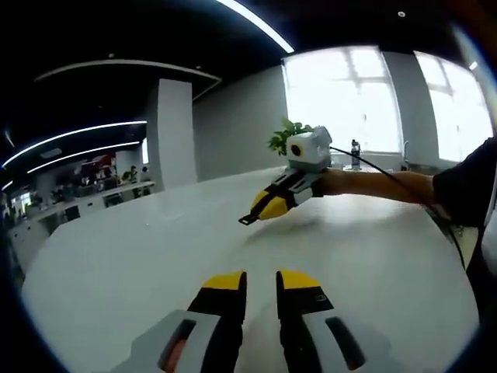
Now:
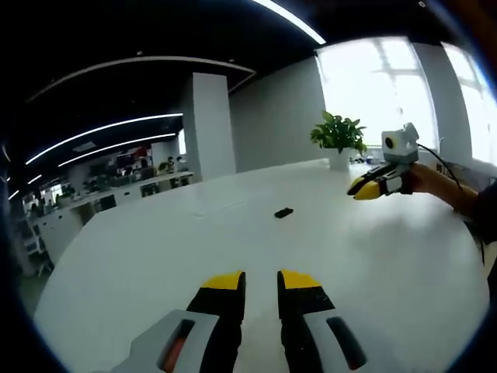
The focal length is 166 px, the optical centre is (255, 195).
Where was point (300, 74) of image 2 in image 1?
[265, 83]
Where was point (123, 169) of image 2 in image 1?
[87, 179]
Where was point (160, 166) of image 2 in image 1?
[124, 175]
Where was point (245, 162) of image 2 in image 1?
[207, 171]
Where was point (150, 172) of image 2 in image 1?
[113, 182]
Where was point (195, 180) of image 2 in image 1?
[157, 190]
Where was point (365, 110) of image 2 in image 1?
[328, 117]
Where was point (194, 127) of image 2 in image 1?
[157, 136]
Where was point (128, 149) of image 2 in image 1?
[93, 157]
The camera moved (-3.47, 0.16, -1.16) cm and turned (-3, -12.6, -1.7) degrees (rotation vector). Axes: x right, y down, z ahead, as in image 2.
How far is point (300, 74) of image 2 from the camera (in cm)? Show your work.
Match in image 1: (265, 83)
Lens distortion: too large to triangulate
Depth by eye ≈ 233.5 cm
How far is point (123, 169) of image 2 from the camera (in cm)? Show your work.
Match in image 1: (87, 179)
Lens distortion: too large to triangulate
Depth by eye ≈ 400.9 cm
